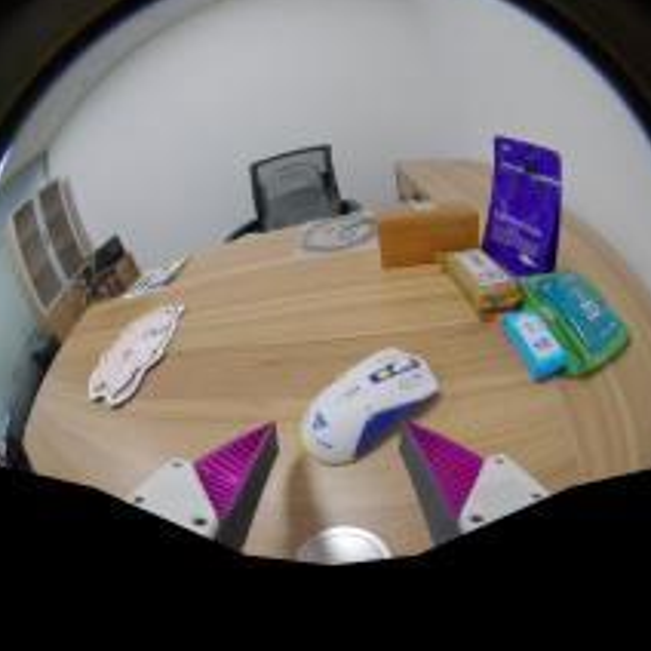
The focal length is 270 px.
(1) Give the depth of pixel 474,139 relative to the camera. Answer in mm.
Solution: Depth: 1160 mm.
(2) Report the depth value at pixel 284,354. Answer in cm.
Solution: Maybe 29.4 cm.
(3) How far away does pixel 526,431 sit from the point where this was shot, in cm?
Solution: It's about 15.9 cm away.
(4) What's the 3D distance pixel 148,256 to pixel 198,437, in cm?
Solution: It comes to 228.8 cm.
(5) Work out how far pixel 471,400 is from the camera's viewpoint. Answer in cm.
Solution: Looks like 19.9 cm.
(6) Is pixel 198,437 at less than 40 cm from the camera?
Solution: Yes.
